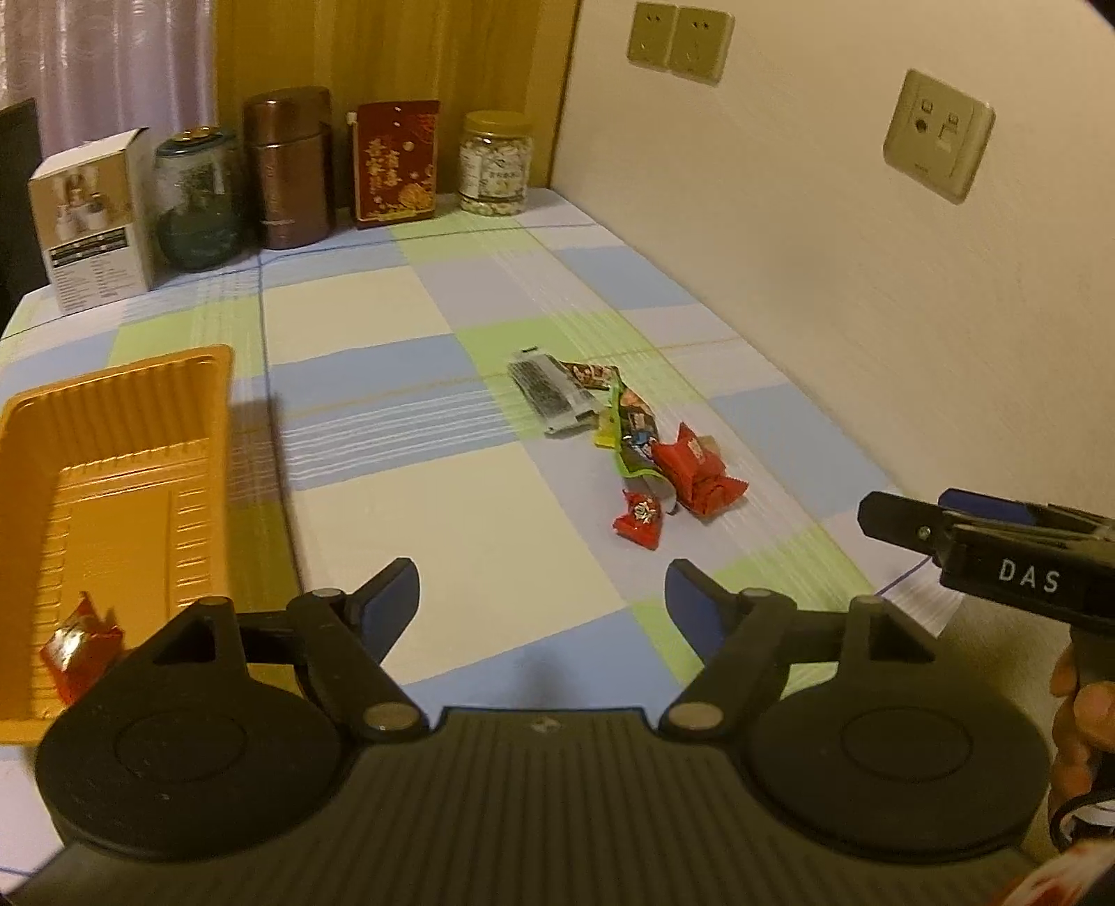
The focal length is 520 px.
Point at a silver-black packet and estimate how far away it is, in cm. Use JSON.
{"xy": [548, 390], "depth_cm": 39.5}
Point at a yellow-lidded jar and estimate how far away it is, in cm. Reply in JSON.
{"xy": [494, 164], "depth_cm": 62.1}
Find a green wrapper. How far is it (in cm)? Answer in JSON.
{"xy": [628, 432], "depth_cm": 36.0}
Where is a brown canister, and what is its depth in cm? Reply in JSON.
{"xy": [289, 166], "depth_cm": 49.5}
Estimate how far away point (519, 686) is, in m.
0.25
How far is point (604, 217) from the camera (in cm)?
69.9
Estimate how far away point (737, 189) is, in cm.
48.2
